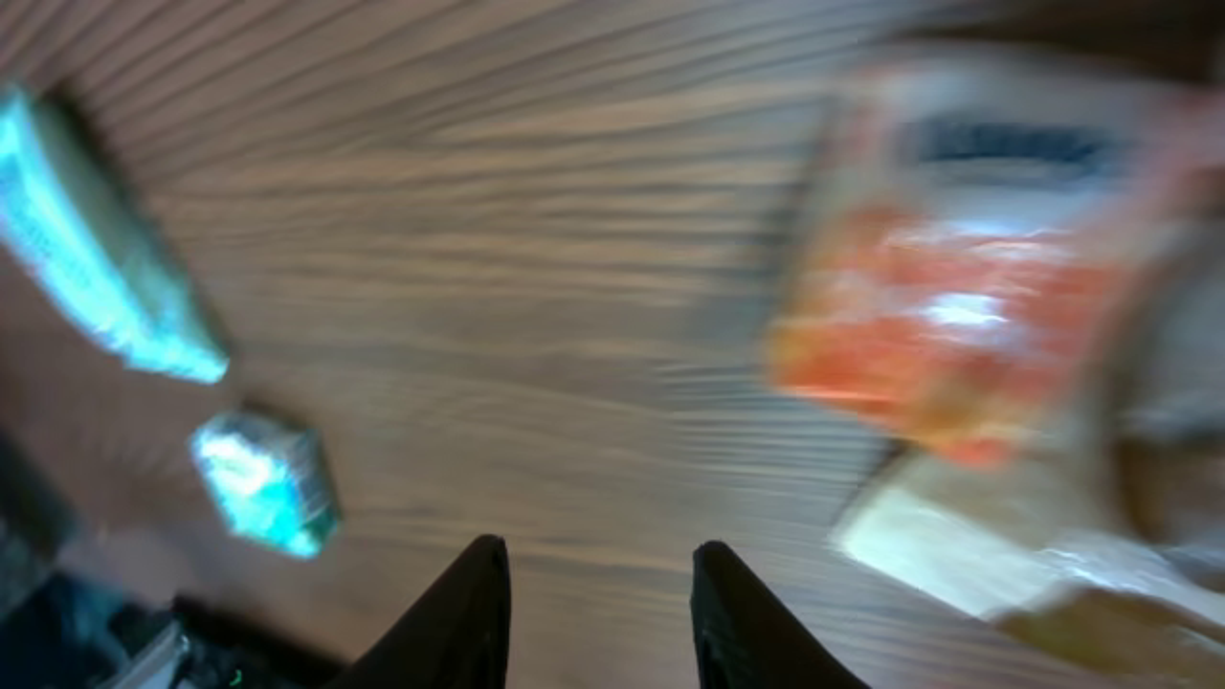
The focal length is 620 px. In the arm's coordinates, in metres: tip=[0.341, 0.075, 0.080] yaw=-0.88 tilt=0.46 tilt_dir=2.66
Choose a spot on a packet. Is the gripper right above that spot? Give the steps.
Packet: at (1015, 154)
Where the gripper would land: (749, 301)
Gap right in the picture ≈ 0.046 m
Gap up in the picture ≈ 0.046 m
Picture right, in the arm's axes = (cos(yaw), sin(yaw)) = (cos(-0.88), sin(-0.88)) = (0.637, -0.771)
Picture up, in the arm's axes = (-sin(yaw), cos(yaw)) = (0.771, 0.637)
Move = gap right × picture right + gap up × picture up = 0.046 × (0.637, -0.771) + 0.046 × (0.771, 0.637) = (0.065, -0.006) m
Target = tip + move = (0.341, 0.075) + (0.065, -0.006) = (0.406, 0.069) m
Distance to move = √(0.065² + (-0.006)²) = 0.065 m
Lined up (within 0.02 m)? 0.065 ≥ 0.02, so no
